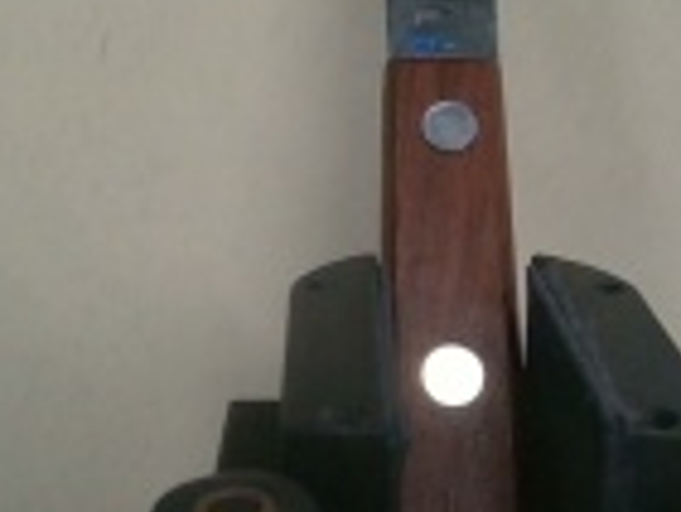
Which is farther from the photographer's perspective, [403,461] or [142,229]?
[142,229]

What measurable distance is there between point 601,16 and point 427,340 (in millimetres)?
79

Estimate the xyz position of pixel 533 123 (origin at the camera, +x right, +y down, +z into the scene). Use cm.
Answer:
(2.8, -1.9, 15.0)

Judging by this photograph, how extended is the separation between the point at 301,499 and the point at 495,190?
4.0 centimetres

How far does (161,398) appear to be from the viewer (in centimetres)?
14.2

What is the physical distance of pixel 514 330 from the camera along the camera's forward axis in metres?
0.10

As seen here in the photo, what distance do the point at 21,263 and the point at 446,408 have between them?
80mm

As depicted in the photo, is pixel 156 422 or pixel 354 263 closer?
pixel 354 263

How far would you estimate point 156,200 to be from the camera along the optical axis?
0.15m

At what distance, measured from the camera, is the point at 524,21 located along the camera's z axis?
15.6 centimetres

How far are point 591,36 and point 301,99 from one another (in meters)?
0.04

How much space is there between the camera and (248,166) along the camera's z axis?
152 mm

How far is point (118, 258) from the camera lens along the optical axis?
0.488ft

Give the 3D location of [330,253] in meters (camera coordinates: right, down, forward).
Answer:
(-0.001, 0.000, 0.147)

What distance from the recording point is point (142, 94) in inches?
6.18

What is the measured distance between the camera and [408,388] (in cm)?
9.4

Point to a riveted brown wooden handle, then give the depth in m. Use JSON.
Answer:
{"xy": [451, 306], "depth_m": 0.097}
